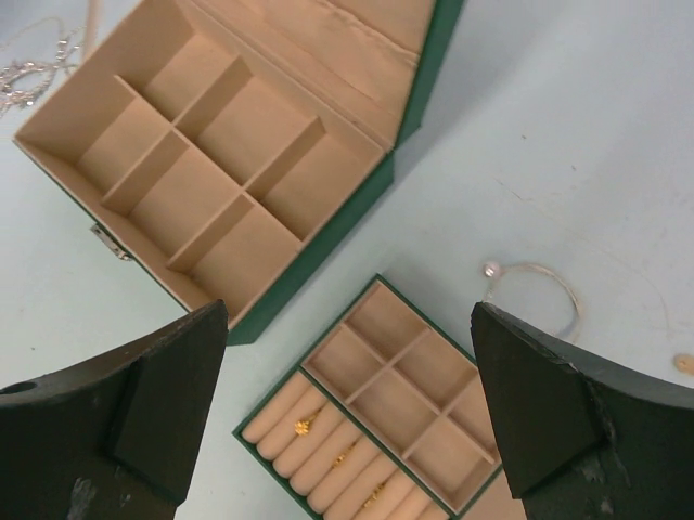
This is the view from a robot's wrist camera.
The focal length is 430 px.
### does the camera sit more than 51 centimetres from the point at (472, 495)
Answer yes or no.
No

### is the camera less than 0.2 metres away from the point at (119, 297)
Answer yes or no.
No

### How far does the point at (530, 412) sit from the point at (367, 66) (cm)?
23 centimetres

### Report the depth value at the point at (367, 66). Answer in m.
0.27 metres

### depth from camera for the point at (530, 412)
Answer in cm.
10 centimetres

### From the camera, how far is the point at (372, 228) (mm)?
336 millimetres

